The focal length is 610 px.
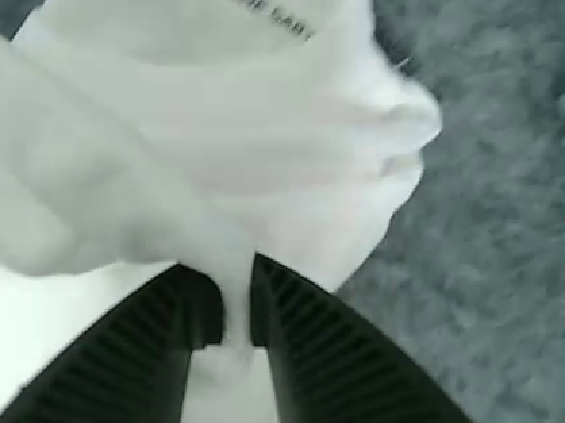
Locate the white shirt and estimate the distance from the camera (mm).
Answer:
[188, 102], 157 mm

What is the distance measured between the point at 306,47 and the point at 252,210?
4.5cm

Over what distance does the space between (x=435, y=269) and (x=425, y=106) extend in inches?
2.08

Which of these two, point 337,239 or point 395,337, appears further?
point 395,337

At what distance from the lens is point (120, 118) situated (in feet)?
0.505

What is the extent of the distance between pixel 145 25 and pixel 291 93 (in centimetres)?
4.2

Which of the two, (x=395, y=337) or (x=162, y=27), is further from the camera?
(x=395, y=337)

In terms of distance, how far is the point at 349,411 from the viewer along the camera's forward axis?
8.9 cm

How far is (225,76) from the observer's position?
0.513 feet

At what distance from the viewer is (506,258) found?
0.614 feet

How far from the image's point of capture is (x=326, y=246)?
168 mm

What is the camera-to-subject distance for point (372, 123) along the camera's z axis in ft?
0.522

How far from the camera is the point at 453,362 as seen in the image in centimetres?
19.5

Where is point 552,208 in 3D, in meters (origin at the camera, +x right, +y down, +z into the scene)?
(0.079, -0.001, 0.183)

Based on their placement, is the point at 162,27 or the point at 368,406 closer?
the point at 368,406

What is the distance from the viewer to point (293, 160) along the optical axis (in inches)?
6.34

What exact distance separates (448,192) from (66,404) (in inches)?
5.02

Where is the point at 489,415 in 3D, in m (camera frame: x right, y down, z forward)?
(0.065, 0.064, 0.200)
